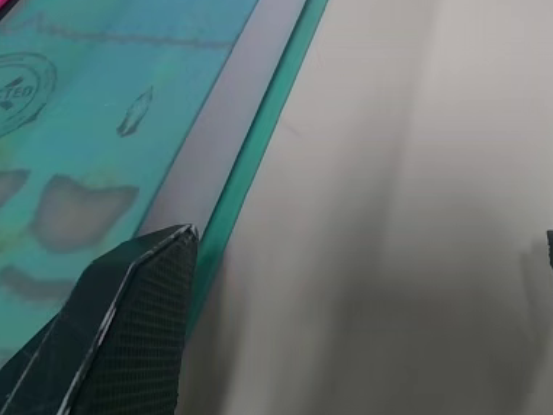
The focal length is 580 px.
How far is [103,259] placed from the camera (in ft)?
0.268

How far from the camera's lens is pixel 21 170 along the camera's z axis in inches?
4.46

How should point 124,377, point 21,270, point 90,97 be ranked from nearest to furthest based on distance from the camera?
1. point 124,377
2. point 21,270
3. point 90,97

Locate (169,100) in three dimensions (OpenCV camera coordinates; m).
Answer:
(-0.021, -0.022, 0.116)

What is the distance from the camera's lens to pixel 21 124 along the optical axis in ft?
0.397

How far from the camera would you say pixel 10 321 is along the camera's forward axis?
0.095 metres

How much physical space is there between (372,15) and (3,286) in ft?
0.385

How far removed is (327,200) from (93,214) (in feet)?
0.162

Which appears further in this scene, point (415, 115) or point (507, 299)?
point (415, 115)

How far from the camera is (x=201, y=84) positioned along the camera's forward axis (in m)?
0.117

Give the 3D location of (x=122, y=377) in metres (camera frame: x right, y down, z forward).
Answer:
(-0.018, 0.020, 0.070)

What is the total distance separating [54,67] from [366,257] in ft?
0.265

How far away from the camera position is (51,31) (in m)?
0.137

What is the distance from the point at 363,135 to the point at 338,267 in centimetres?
3.6

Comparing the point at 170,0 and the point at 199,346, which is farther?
the point at 170,0

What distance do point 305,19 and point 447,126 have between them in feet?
0.191

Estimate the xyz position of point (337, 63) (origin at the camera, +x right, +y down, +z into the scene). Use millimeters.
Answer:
(17, -39, 151)

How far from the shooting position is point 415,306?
0.109 metres

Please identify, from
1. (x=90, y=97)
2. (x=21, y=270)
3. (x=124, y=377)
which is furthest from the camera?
(x=90, y=97)

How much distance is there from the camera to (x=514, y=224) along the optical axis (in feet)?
0.375

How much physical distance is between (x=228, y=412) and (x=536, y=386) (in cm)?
5.4

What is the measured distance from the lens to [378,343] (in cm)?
10.7

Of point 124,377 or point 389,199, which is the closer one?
point 124,377
